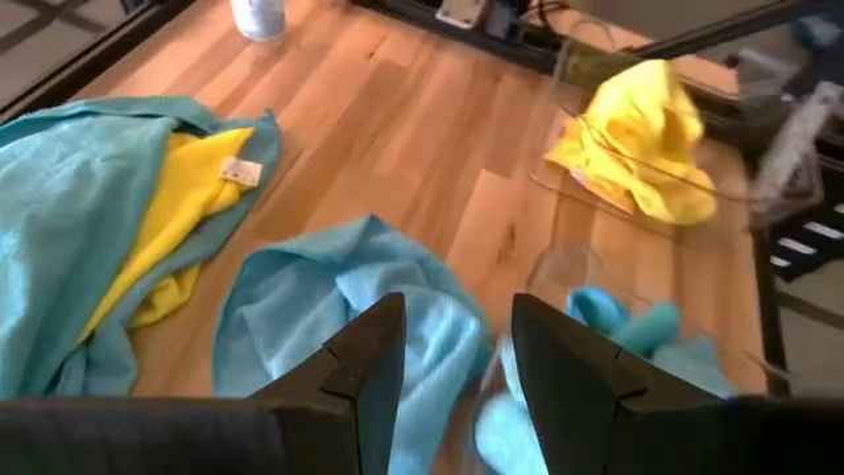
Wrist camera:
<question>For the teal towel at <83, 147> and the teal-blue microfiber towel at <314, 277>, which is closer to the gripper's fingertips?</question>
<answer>teal-blue microfiber towel</answer>
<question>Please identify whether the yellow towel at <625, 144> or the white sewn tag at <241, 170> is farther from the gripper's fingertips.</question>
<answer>yellow towel</answer>
